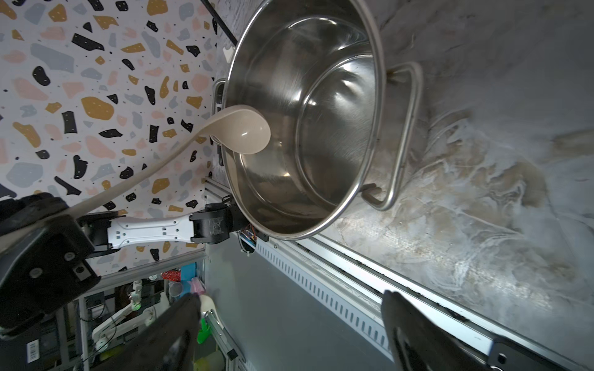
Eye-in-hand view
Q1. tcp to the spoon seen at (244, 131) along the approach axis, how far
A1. Something like 223 mm.

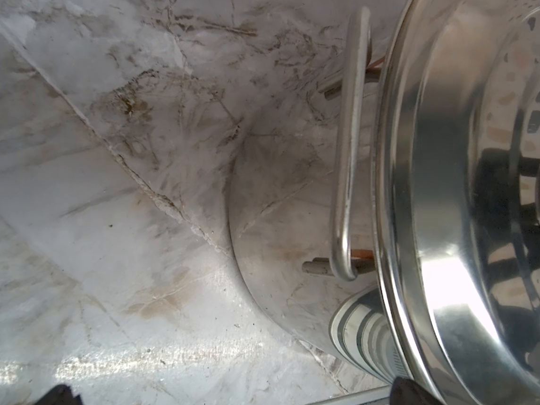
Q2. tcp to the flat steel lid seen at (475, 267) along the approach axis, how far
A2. Something like 48 mm.

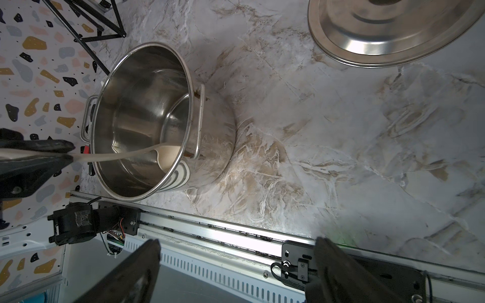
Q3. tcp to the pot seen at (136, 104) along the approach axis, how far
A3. Something like 350 mm.

